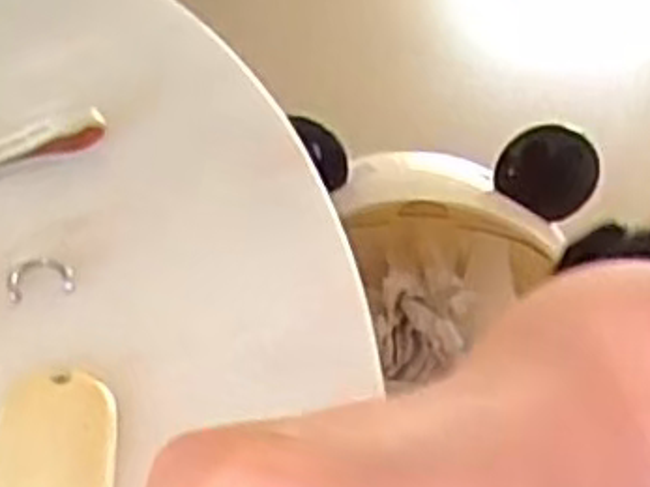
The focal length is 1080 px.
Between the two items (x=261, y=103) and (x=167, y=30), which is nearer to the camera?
(x=261, y=103)

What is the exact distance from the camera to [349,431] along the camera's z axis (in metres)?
0.182

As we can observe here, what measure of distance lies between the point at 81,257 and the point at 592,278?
22.8 cm

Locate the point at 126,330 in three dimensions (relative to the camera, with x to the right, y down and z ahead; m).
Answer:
(-0.071, 0.031, 0.386)

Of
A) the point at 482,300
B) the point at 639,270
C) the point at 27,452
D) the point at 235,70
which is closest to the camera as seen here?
the point at 639,270

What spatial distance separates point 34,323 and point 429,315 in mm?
404

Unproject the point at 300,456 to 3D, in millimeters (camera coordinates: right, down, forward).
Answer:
(-4, 33, 172)

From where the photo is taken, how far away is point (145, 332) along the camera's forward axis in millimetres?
388

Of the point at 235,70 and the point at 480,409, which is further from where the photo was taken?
the point at 235,70

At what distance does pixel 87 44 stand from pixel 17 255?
0.603 ft

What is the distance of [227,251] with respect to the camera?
43.3 centimetres

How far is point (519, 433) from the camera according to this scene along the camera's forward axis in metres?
0.192

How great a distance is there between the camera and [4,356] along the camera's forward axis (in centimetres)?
36.7

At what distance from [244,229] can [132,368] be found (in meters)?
0.096

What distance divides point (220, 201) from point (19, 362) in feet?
0.413

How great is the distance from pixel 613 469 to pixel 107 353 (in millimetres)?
218

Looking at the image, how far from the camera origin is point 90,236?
424mm

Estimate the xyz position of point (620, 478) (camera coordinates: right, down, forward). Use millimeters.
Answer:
(51, 41, 195)

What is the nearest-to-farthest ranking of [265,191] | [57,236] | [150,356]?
[150,356] < [57,236] < [265,191]

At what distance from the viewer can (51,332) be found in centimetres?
37.8

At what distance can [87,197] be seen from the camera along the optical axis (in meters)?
0.447

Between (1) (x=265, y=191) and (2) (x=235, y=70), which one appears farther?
(2) (x=235, y=70)

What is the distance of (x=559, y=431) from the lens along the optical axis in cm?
19.4
